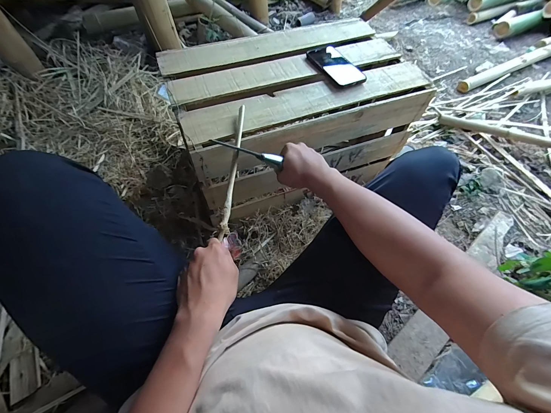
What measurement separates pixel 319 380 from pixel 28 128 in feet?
3.938

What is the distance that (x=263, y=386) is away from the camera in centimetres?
25.6

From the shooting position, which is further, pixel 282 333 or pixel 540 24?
pixel 540 24

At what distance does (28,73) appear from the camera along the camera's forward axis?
99.9cm

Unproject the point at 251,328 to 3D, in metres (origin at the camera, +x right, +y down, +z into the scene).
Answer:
(-0.030, 0.155, 0.339)

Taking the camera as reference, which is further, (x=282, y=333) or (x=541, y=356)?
(x=282, y=333)

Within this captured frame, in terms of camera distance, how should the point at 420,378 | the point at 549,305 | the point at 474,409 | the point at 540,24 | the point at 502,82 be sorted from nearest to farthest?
the point at 474,409
the point at 549,305
the point at 420,378
the point at 502,82
the point at 540,24

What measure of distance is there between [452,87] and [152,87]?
1.339 meters

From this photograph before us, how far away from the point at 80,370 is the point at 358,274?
1.298 ft

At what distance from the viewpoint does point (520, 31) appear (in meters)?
1.521

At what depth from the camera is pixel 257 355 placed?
294mm

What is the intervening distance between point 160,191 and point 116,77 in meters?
0.570

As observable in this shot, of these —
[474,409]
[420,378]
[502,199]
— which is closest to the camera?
[474,409]

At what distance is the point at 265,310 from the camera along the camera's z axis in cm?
36.5

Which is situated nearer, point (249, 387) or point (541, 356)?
point (541, 356)

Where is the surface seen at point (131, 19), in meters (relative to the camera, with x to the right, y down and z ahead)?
(-0.691, -0.901, 1.280)

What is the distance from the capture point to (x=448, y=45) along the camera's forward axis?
4.854ft

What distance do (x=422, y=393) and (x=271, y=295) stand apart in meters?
0.261

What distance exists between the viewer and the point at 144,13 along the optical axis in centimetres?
107.7

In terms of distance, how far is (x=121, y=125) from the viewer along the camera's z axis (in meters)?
0.983

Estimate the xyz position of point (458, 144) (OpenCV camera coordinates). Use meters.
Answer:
(0.702, -0.238, 1.023)

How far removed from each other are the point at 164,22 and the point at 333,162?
963mm

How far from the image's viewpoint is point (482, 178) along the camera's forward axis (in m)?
0.916
